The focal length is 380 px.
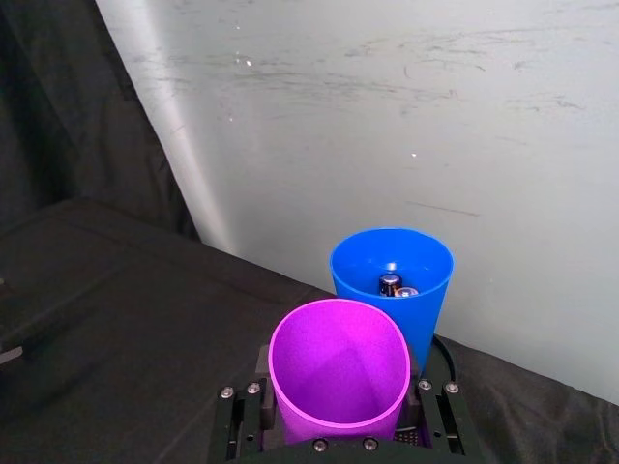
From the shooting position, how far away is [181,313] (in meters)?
0.443

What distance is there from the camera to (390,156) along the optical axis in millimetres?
632

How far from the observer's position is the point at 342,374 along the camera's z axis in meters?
0.157

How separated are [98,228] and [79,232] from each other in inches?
1.25

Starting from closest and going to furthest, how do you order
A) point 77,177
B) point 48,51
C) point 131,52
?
point 48,51, point 77,177, point 131,52

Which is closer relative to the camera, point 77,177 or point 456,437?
point 456,437

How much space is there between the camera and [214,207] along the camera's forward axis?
1040 millimetres

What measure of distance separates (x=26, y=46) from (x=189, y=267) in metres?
0.530

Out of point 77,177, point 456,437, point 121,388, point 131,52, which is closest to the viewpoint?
point 456,437

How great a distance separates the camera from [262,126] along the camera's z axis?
76.4 cm

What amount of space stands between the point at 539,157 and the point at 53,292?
2.212 ft

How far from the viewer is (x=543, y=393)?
30.8 cm

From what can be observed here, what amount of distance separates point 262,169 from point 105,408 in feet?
1.894

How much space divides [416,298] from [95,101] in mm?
815

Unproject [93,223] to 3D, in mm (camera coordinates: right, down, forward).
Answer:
(-372, -16, 654)

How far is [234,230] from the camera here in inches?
41.42

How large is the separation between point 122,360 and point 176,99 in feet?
2.166

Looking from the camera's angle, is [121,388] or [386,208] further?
[386,208]

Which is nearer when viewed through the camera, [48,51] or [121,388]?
[121,388]

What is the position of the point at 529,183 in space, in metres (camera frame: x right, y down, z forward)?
(0.308, -0.069, 0.527)

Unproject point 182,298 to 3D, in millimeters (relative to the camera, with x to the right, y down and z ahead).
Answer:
(-154, 80, 464)

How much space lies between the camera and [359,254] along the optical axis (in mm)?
241

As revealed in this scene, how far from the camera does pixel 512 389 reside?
31.5 centimetres
